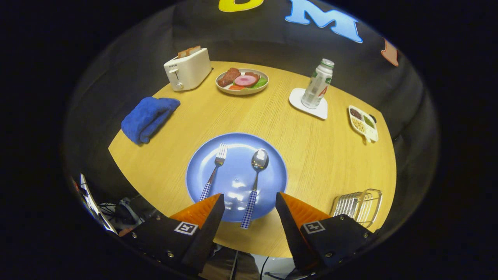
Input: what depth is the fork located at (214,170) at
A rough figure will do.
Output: 10 inches
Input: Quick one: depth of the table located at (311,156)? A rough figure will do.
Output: 11 inches
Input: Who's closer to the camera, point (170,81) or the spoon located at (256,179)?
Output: the spoon located at (256,179)
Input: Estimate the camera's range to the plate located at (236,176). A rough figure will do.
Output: 10 inches
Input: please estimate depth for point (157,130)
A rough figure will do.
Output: 12 inches
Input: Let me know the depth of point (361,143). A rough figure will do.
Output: 12 inches
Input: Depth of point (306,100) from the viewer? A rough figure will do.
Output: 14 inches
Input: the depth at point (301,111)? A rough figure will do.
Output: 15 inches
